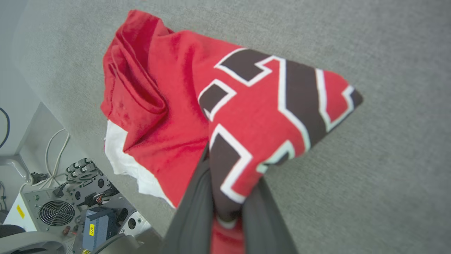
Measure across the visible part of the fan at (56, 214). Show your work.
Real size: about 9.7 cm
Opposite edges: (56, 200), (56, 226)
Size in the image = 226 - 200 = 26 px
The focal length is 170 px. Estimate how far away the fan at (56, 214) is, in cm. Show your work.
Distance from the camera = focal length * real size / size in the image = 170 * 9.7 / 26 = 63.4 cm
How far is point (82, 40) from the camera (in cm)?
25.9
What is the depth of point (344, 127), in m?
0.14
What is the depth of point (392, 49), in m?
0.13
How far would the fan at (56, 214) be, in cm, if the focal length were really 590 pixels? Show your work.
Distance from the camera = focal length * real size / size in the image = 590 * 9.7 / 26 = 220.1 cm
